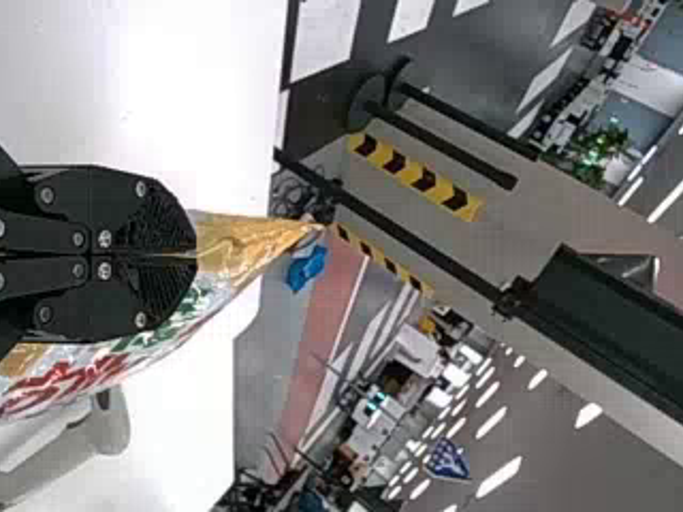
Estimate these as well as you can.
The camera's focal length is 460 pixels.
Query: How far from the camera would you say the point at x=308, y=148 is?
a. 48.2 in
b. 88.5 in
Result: b.
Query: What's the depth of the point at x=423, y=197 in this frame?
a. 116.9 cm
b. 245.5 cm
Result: b.
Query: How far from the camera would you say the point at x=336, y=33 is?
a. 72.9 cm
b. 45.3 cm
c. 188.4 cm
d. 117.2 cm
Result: c.
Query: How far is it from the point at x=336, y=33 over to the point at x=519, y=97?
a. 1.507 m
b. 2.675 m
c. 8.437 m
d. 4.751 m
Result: d.
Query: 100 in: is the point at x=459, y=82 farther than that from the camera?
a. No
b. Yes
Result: b.
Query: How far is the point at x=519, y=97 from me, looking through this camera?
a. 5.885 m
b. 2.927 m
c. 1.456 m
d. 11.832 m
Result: a.
